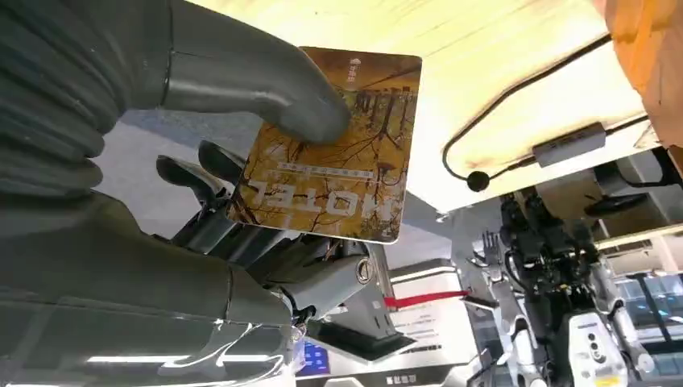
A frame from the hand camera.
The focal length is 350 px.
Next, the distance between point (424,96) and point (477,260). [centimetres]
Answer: 189 centimetres
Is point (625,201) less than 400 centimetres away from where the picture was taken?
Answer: yes
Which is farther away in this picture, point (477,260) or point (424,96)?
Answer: point (477,260)
